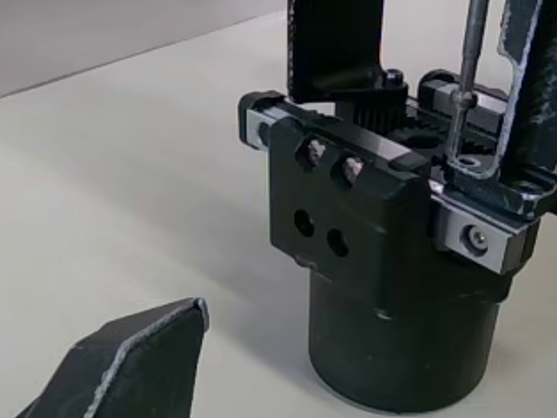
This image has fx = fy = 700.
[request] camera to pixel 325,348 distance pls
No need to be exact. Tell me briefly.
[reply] Its depth is about 165 mm.
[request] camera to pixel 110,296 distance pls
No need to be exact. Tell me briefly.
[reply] Its depth is about 195 mm.
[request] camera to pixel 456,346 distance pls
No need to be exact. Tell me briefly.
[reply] Its depth is about 151 mm.
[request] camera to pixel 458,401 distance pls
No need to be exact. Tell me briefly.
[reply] Its depth is about 163 mm.
